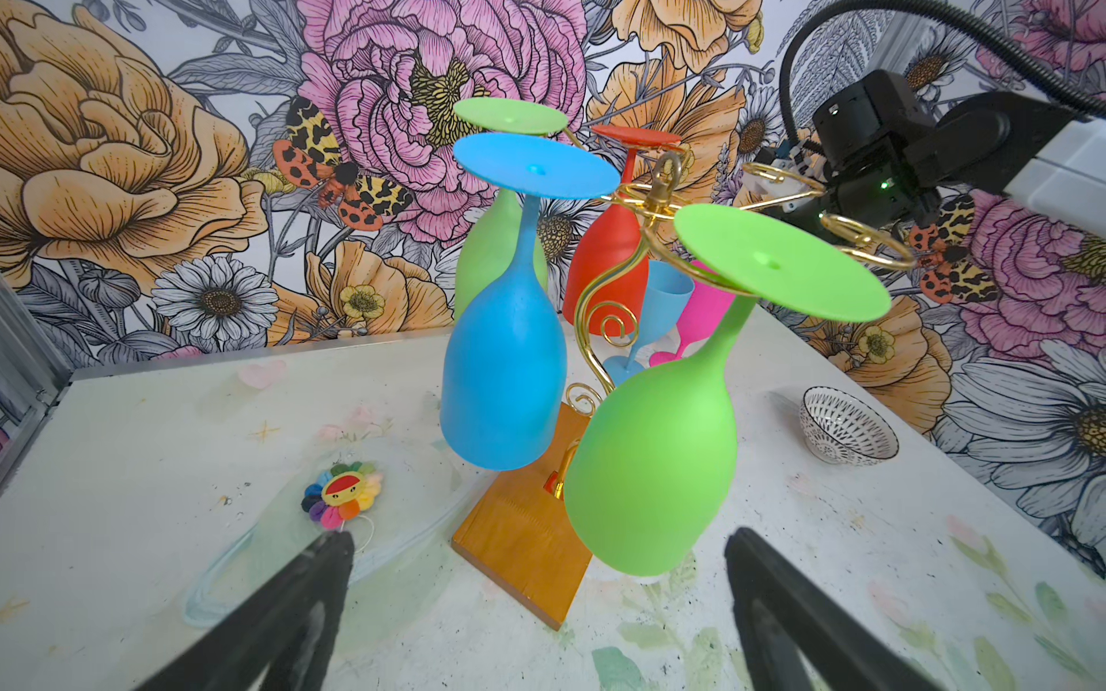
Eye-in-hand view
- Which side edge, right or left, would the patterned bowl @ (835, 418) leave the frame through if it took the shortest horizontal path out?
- Right.
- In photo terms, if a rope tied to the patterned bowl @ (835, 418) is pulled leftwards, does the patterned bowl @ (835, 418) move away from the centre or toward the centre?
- Toward the centre.
